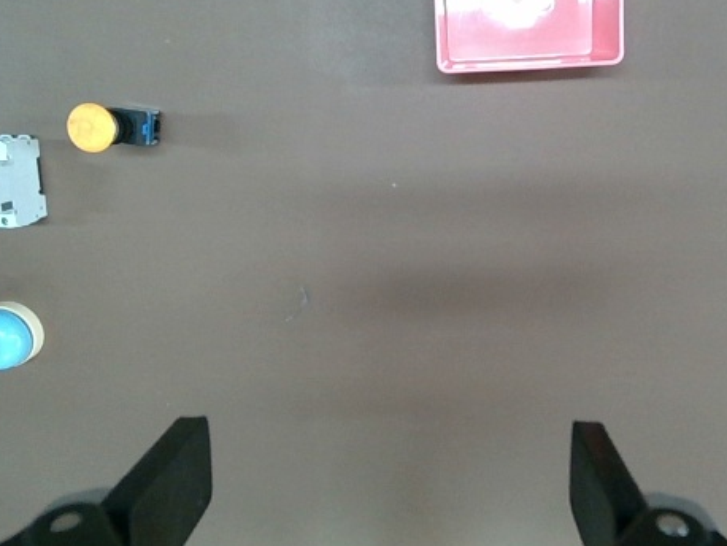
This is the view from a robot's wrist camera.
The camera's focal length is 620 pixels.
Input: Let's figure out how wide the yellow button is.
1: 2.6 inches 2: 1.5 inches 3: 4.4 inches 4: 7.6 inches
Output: 2
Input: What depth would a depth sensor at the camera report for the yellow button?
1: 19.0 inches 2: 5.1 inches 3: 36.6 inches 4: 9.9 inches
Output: 1
